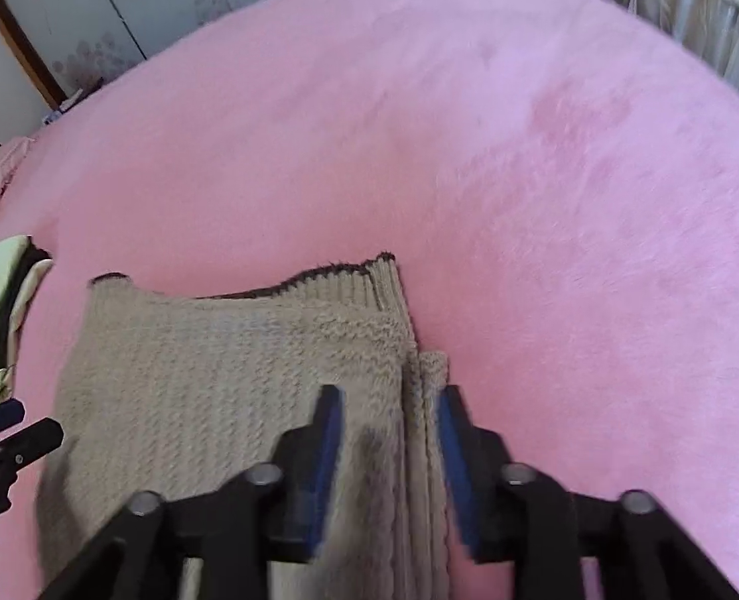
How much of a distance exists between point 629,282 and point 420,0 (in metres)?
0.606

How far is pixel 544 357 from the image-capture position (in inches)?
7.71

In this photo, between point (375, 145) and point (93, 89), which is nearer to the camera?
point (375, 145)

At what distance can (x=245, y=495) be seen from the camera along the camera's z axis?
74mm

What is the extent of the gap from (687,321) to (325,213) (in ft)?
0.853

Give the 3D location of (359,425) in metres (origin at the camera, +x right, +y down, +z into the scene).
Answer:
(-0.005, 0.056, 0.177)

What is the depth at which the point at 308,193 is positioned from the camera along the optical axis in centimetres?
32.8

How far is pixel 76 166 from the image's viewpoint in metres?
0.652

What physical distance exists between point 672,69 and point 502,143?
228 mm

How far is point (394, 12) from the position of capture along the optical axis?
0.536 m

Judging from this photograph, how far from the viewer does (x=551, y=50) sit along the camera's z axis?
346mm

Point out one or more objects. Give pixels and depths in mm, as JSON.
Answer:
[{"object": "sweater", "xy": [229, 377], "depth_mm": 202}]

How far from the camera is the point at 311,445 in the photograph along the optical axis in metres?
0.093

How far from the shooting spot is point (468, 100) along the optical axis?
334 mm

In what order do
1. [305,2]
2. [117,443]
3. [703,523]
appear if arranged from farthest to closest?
[305,2] → [117,443] → [703,523]

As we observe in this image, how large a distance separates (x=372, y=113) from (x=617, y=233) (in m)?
0.256

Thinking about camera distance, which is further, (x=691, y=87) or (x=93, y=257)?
(x=93, y=257)

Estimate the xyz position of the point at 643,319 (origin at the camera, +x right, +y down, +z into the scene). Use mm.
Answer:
(148, 12, 185)
